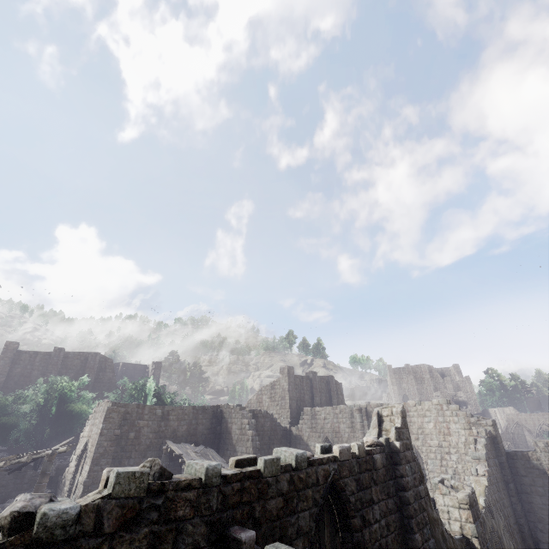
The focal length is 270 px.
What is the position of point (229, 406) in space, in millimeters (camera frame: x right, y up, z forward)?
(-4286, -12532, 26125)

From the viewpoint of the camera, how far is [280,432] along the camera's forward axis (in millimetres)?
31000

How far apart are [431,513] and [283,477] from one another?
821 centimetres

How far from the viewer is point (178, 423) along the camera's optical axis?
23.8 m

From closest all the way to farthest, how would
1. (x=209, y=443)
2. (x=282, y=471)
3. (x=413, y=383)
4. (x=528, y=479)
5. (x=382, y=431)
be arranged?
(x=282, y=471), (x=382, y=431), (x=528, y=479), (x=209, y=443), (x=413, y=383)

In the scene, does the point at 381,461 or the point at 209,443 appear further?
the point at 209,443

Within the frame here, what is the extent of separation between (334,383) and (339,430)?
14592mm

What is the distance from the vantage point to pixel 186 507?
4.75 meters

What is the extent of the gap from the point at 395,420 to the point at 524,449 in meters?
64.8

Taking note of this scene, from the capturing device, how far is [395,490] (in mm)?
9289

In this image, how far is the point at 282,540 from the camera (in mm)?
5805

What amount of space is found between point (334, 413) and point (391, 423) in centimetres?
1917

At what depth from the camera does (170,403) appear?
1436 inches

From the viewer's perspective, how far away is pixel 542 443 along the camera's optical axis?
60.0 ft

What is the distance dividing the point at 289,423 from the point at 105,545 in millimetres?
31290

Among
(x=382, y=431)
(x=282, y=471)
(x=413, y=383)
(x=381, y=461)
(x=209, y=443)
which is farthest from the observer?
(x=413, y=383)

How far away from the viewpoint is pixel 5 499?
71.7 feet

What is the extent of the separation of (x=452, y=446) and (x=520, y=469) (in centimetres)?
387

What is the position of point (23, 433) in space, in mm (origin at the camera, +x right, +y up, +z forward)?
(-24080, -15271, 26344)

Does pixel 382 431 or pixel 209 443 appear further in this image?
pixel 209 443

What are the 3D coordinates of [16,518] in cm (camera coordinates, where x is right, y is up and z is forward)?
(-336, -318, 358)

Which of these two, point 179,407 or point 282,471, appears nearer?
point 282,471

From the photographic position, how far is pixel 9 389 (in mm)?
33594
